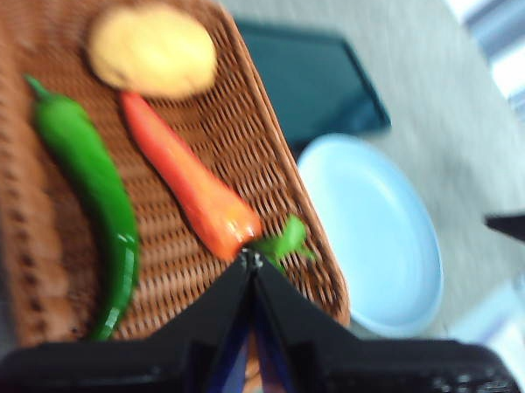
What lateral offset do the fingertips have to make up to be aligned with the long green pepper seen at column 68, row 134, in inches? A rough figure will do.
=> left: 4 in
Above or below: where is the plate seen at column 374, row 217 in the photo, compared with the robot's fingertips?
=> above
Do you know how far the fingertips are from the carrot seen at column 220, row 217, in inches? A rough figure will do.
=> 6 in
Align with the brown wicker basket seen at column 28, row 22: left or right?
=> left
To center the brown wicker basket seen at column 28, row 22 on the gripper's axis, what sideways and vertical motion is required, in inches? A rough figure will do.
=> left: 6 in; up: 3 in
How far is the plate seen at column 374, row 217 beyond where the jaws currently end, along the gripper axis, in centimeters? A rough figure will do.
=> 29 cm
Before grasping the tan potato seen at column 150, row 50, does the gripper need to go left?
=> yes
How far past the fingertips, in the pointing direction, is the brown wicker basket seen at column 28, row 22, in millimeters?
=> 192 mm
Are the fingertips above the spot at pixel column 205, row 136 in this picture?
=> no
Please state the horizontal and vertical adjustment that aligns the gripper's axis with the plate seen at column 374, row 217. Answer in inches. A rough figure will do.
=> right: 5 in; down: 5 in
